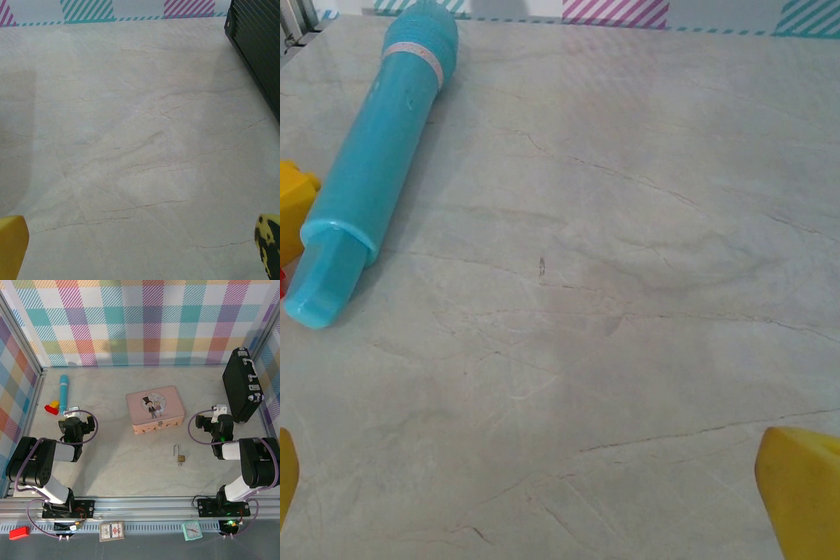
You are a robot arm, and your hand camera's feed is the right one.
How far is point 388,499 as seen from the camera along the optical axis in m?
0.138

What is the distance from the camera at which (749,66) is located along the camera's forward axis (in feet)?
1.078

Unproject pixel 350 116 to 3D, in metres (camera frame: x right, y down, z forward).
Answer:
(-0.132, -0.102, 0.277)

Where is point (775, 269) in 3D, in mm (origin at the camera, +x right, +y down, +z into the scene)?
(93, -5, 207)

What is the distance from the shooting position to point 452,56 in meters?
0.281

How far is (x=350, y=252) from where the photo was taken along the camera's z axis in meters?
0.176

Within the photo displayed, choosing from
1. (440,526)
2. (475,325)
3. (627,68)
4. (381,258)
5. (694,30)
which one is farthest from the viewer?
(694,30)

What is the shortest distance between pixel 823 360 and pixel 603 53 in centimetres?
26.2

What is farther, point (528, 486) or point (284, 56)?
point (284, 56)

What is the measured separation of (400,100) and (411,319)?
0.397 ft

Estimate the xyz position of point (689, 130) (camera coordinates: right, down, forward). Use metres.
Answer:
(0.075, -0.088, 0.276)

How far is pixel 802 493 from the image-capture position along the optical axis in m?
0.083

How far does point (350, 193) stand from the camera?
184 millimetres

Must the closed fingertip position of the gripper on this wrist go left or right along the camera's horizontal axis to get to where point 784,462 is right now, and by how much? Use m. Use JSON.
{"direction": "right", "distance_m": 0.049}

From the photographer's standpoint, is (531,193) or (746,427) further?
(531,193)

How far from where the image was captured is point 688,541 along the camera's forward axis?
0.447 feet

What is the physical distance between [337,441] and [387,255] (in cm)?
8.5

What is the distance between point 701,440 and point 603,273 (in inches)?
3.06

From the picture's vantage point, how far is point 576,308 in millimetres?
189

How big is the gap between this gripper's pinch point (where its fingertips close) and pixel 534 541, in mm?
58

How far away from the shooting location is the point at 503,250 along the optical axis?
0.682 feet

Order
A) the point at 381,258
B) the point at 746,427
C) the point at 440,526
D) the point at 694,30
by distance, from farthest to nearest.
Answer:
the point at 694,30 > the point at 381,258 > the point at 746,427 > the point at 440,526

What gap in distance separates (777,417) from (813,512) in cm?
8.8

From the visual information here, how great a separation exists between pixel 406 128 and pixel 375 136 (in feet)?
0.066

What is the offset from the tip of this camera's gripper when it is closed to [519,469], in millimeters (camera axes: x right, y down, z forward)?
(-6, 26, 54)

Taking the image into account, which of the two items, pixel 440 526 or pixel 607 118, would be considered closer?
pixel 440 526

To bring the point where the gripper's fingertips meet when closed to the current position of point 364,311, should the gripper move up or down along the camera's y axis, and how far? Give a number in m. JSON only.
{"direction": "up", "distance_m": 0.023}
